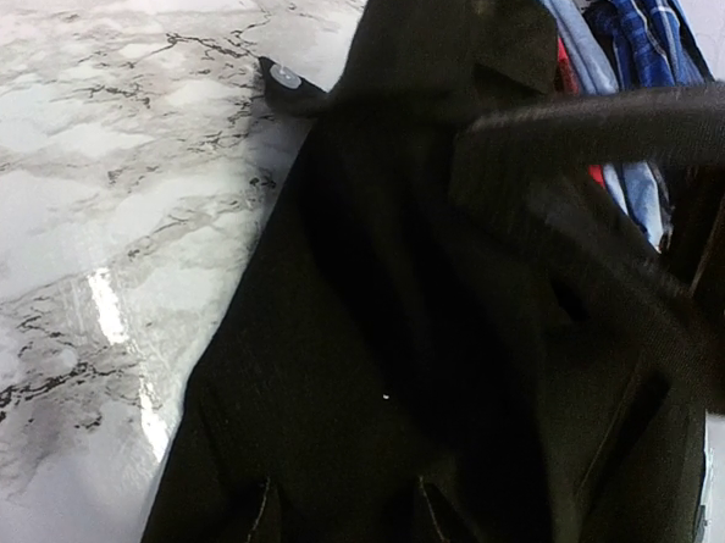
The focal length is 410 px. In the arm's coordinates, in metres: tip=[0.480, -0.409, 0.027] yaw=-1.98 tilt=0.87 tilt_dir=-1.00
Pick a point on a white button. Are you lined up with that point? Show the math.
White button: pixel (281, 73)
Spot straight below the gripper: (332, 499)
Gap right in the picture ≈ -0.016 m
Gap up in the picture ≈ 0.134 m
Picture right, in the arm's axes = (cos(yaw), sin(yaw)) = (cos(-1.98), sin(-1.98)) = (-0.398, -0.917)
Picture up, in the arm's axes = (-sin(yaw), cos(yaw)) = (0.917, -0.398)
Move = gap right × picture right + gap up × picture up = -0.016 × (-0.398, -0.917) + 0.134 × (0.917, -0.398) = (0.129, -0.039) m
Target = tip + move = (0.480, -0.409) + (0.129, -0.039) = (0.609, -0.448) m
Length of the move = √(0.129² + (-0.039)²) = 0.135 m
Lined up (within 0.02 m)? 0.135 ≥ 0.02, so no
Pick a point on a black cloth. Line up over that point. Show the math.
Black cloth: pixel (416, 398)
Spot straight below the gripper: (332, 499)
Gap right in the picture ≈ 0.026 m
Gap up in the picture ≈ 0.026 m
Picture right, in the arm's axes = (cos(yaw), sin(yaw)) = (cos(-1.98), sin(-1.98)) = (-0.398, -0.917)
Picture up, in the arm's axes = (-sin(yaw), cos(yaw)) = (0.917, -0.398)
Move = gap right × picture right + gap up × picture up = 0.026 × (-0.398, -0.917) + 0.026 × (0.917, -0.398) = (0.013, -0.034) m
Target = tip + move = (0.480, -0.409) + (0.013, -0.034) = (0.493, -0.443) m
Length of the move = √(0.013² + (-0.034)²) = 0.036 m
Lined up to begin with (within 0.02 m)? 0.036 ≥ 0.02, so no
